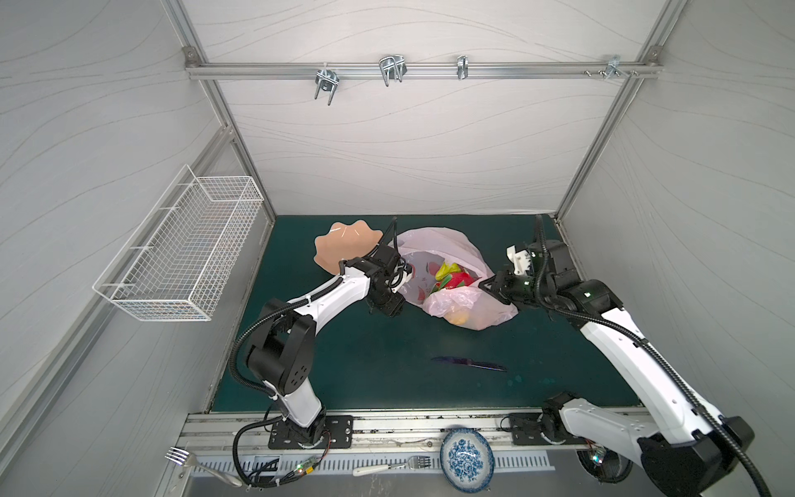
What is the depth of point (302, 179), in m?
1.131
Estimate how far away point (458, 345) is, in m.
0.908
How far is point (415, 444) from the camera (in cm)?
74.1
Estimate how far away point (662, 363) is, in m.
0.436
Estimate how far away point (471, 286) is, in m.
0.754
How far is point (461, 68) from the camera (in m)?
0.808
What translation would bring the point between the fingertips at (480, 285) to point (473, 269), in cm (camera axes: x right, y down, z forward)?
-1.4, -3.8, 2.0
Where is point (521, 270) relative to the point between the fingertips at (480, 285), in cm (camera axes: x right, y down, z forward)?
7.7, -4.4, -6.5
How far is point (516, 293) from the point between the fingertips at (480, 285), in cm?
12.0
